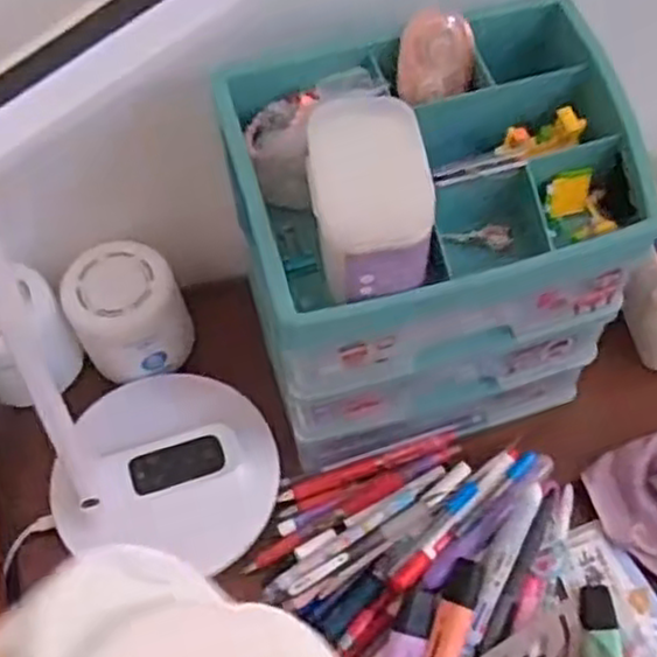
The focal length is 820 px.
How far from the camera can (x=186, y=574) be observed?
25.0cm

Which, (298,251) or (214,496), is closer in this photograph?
(298,251)

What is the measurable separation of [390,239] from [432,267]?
0.145 feet

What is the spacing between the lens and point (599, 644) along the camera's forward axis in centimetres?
55.9

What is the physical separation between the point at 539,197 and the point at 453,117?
7.5 cm

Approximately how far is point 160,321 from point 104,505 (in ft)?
0.476

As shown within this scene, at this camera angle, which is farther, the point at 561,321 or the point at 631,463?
the point at 631,463

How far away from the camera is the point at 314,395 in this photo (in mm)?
546

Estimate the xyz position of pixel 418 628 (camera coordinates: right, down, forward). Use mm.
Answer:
(61, 204, 548)

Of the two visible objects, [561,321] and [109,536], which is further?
[109,536]

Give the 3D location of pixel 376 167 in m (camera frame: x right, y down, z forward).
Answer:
(0.025, -0.083, 0.428)

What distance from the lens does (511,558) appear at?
0.564m

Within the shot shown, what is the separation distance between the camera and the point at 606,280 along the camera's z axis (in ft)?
1.671

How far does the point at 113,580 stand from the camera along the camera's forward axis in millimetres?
230

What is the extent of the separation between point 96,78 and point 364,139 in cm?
16.5

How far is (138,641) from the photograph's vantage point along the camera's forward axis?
205 mm

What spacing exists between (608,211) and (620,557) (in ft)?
0.850

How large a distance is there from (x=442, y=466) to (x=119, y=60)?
40.2 cm

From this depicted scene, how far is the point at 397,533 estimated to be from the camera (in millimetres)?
579

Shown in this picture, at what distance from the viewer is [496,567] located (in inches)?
22.21

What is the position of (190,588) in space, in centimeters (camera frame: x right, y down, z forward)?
(-4.1, 7.8, 24.6)
